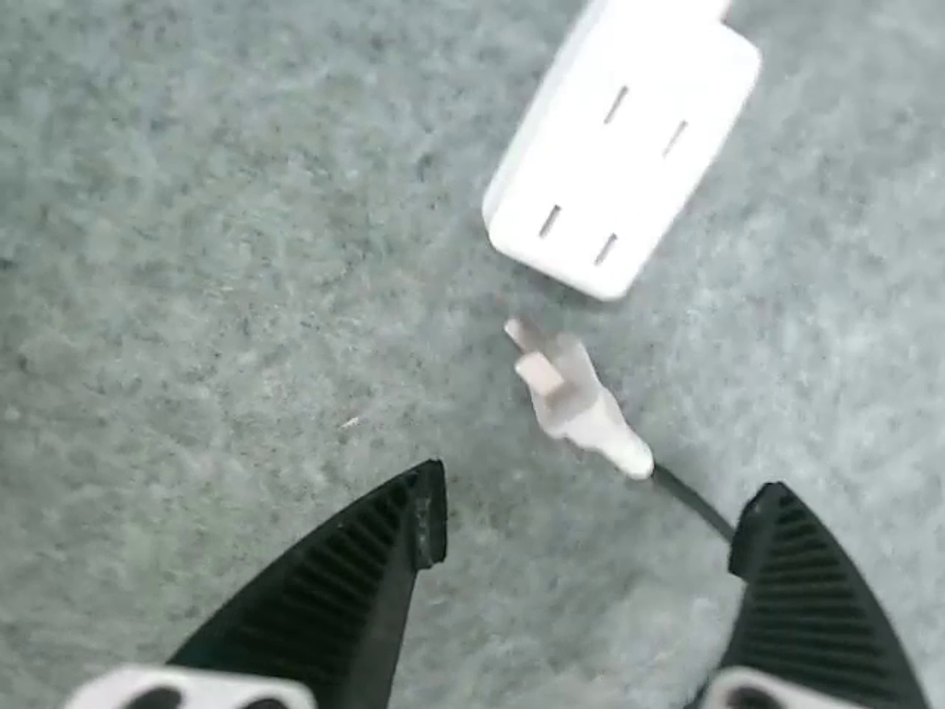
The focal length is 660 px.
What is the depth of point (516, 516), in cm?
17.8
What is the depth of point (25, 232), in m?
0.12
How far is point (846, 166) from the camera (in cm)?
14.2
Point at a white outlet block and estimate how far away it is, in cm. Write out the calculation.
Pixel: (620, 148)
Edge pixels: (539, 87), (703, 173)
Apparent size = sqrt((703 - 539)**2 + (173 - 87)**2) = 185 px
True size ~ 3.3 cm
Depth = focal length * true size / apparent size = 660 * 3.3 / 185 = 11.8 cm
